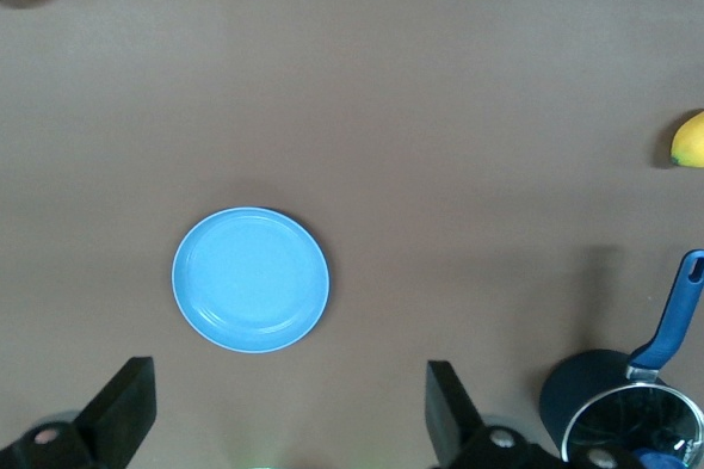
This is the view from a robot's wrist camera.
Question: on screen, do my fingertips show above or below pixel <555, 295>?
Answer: below

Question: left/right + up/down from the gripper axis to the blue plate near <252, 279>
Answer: 8.0cm to the left, 9.0cm down

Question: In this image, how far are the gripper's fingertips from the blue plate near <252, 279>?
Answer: 44.8cm

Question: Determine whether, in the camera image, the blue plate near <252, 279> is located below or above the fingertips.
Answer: above

